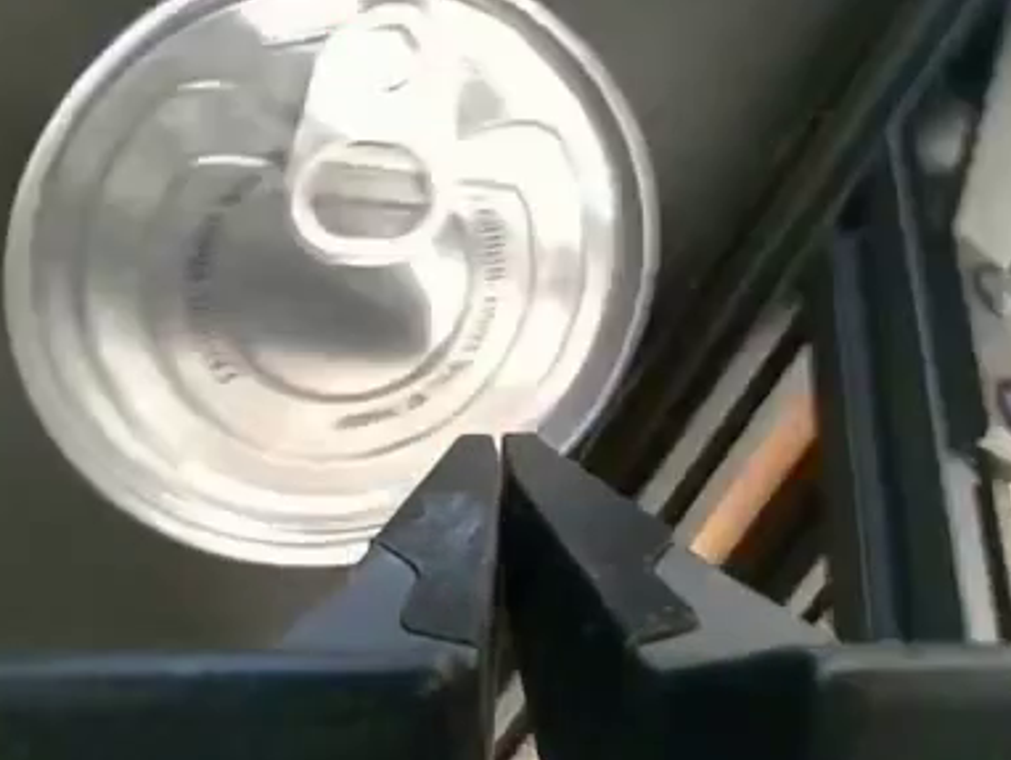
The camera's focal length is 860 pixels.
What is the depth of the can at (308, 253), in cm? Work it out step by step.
Real span ≈ 11.0 cm
Edges: (33, 400), (615, 90)
Span in the image = √((615 − 33)² + (400 − 90)²) = 659 px
Depth = focal length × real span ÷ span in the image = 860 × 11.0 ÷ 659 = 14.4 cm
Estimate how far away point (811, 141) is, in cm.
15.8
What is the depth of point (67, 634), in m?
0.160
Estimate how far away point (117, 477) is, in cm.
14.4
